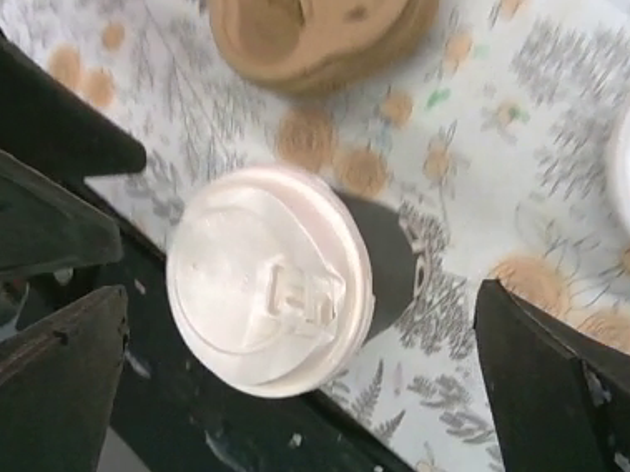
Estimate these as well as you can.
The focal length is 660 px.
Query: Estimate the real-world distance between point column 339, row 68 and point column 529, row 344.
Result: Somewhere around 194 mm.
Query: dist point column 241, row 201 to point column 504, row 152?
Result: approx 140 mm
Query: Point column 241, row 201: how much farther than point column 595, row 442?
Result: About 154 mm.
